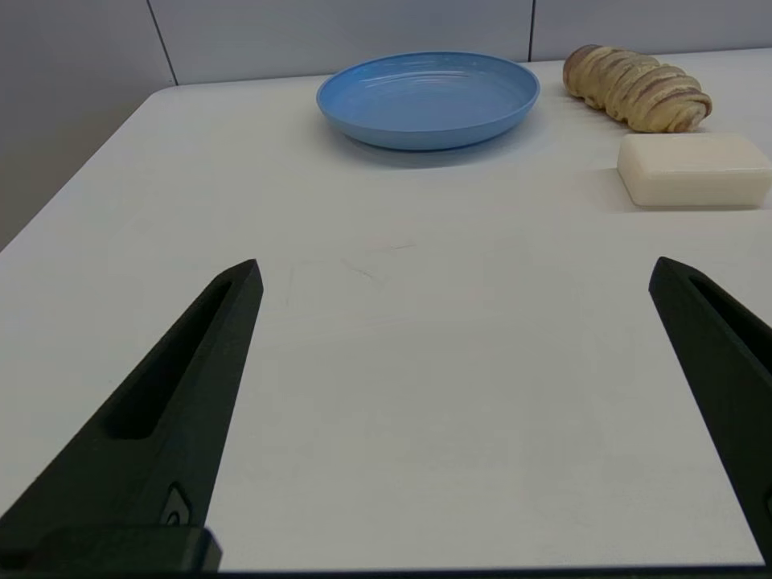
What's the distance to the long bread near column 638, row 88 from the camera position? 42.5 cm
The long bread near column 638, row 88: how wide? 6.1 cm
